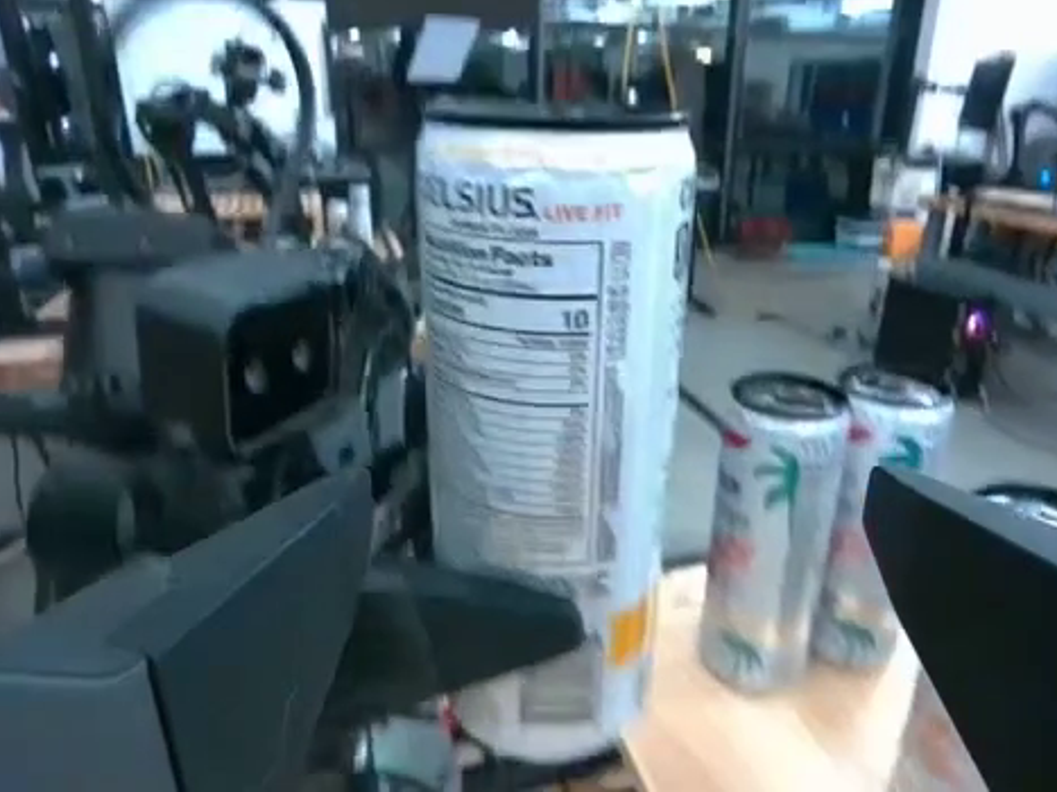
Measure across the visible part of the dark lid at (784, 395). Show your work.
Real size ≈ 5.2 cm
Edge pixels: (731, 389), (846, 403)
Size in the image = √((846 − 731)² + (403 − 389)²) = 116 px
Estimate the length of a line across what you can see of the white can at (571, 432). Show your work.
Real size ≈ 5.1 cm
Edge pixels: (431, 432), (671, 432)
Size in the image = 671 − 431 = 240 px
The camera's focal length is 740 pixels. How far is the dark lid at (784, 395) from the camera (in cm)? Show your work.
Distance = focal length × real size ÷ size in the image = 740 × 5.2 ÷ 116 = 33.2 cm
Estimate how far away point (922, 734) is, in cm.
26.7
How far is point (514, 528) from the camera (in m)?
0.16
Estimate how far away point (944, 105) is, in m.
3.77
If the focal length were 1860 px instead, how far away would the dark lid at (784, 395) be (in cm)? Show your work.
Distance = focal length × real size ÷ size in the image = 1860 × 5.2 ÷ 116 = 83.4 cm
